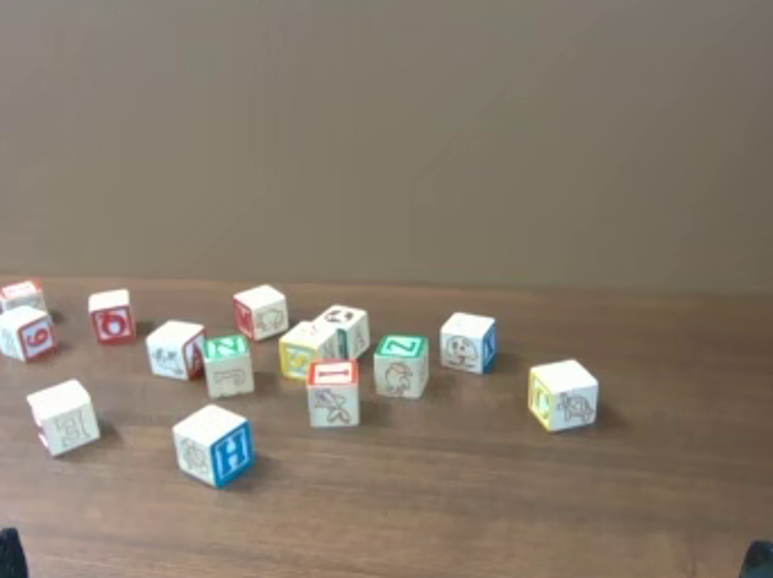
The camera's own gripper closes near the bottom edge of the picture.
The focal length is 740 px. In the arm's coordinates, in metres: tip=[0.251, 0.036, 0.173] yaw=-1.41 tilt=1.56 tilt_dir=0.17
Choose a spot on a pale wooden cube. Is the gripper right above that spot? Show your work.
Pale wooden cube: at (62, 409)
Going straight down, the gripper lands: below the image
Gap right in the image ≈ -0.199 m
Gap up in the image ≈ 0.296 m
Image right, in the arm's axes = (cos(yaw), sin(yaw)) = (cos(-1.41), sin(-1.41)) = (0.160, -0.987)
Image up, in the arm's axes = (-sin(yaw), cos(yaw)) = (0.987, 0.160)
Move = gap right × image right + gap up × image up = -0.199 × (0.160, -0.987) + 0.296 × (0.987, 0.160) = (0.260, 0.244) m
Goal = tip + move = (0.251, 0.036) + (0.260, 0.244) = (0.511, 0.280) m
Distance to move = √(0.260² + 0.244²) = 0.357 m
Lined up (within 0.02 m)? 0.357 ≥ 0.02, so no
